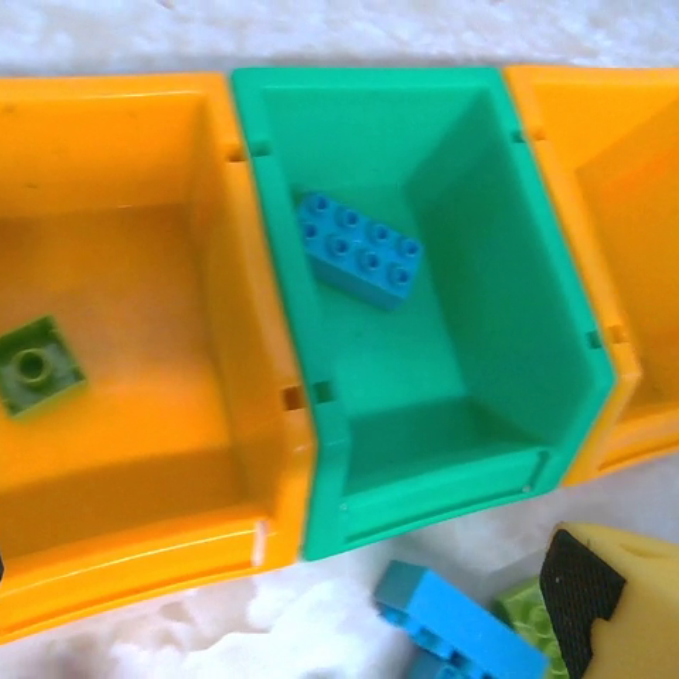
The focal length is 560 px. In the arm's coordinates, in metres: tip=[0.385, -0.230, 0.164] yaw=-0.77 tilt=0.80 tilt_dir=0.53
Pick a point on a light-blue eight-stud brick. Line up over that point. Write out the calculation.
Light-blue eight-stud brick: at (360, 251)
Spot straight below the gripper: (184, 532)
Gap right in the image ≈ 0.078 m
Gap up in the image ≈ 0.126 m
Image right, in the arm's axes = (cos(yaw), sin(yaw)) = (cos(-0.77), sin(-0.77)) = (0.718, -0.696)
Image up, in the arm's axes = (-sin(yaw), cos(yaw)) = (0.696, 0.718)
Move = gap right × image right + gap up × image up = 0.078 × (0.718, -0.696) + 0.126 × (0.696, 0.718) = (0.144, 0.036) m
New position = tip + move = (0.385, -0.230) + (0.144, 0.036) = (0.529, -0.194) m
Distance to move = √(0.144² + 0.036²) = 0.148 m
Lined up before moving (within 0.02 m)? 0.148 ≥ 0.02, so no
